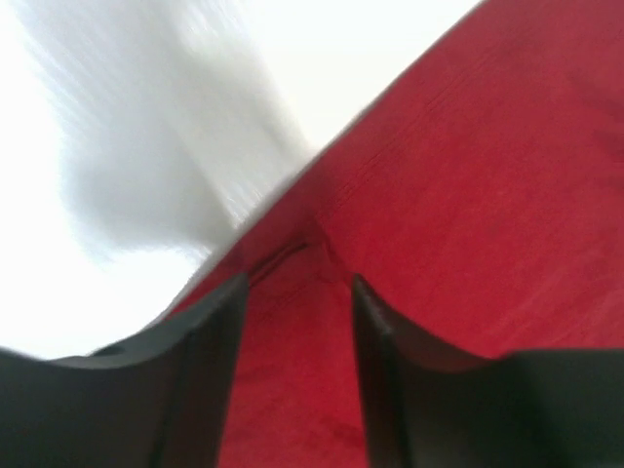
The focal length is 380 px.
Along the camera's viewing axis, the red cloth at pixel column 468, row 175 is 0.196 m out.
Depth comparison of the spot at column 524, row 230 and the spot at column 389, row 316: the farther is the spot at column 524, row 230.
The spot at column 526, row 225 sits 0.234 m from the camera.
The spot at column 286, row 132 sits 0.148 m from the camera.
In this photo, of the spot at column 87, row 259 and the spot at column 334, row 413, the more distant one is the spot at column 334, row 413.
Looking through the camera, the spot at column 136, row 185 is about 0.135 m away.
The actual distance between the red cloth at pixel column 468, row 175 and the spot at column 286, row 132 is close to 0.103 m.
